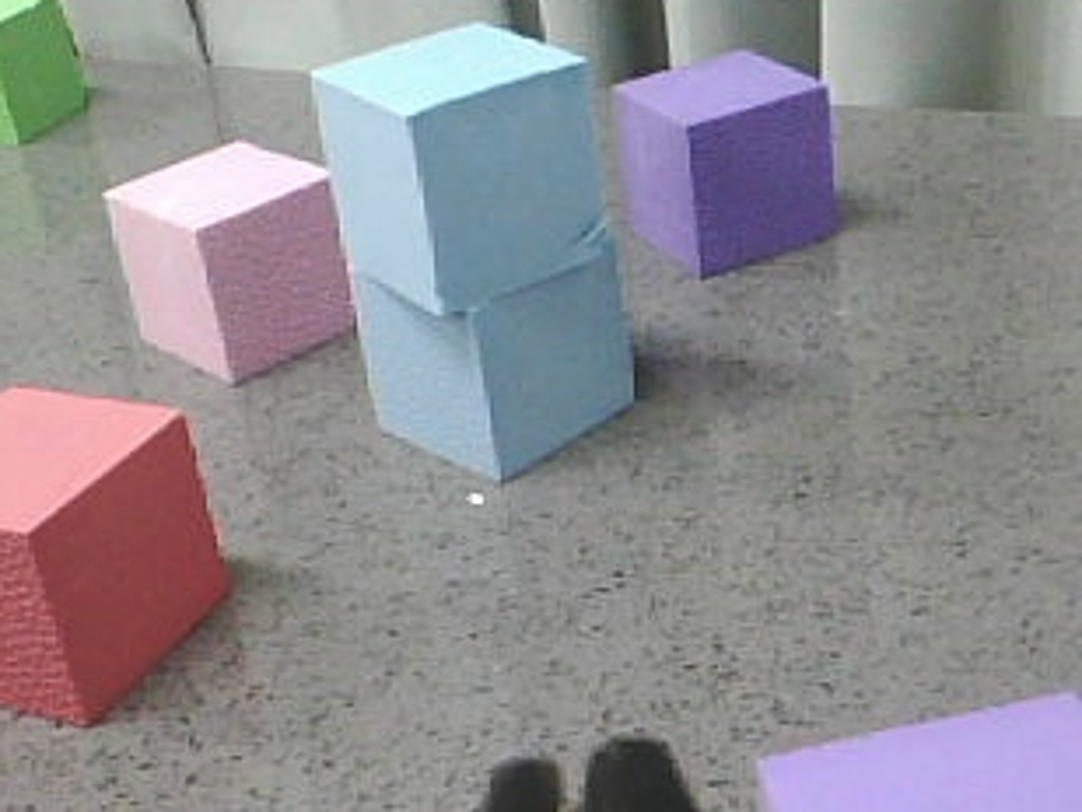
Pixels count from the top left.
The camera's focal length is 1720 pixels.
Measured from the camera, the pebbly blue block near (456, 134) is 47 centimeters away.
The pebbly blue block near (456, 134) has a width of 8 centimeters.
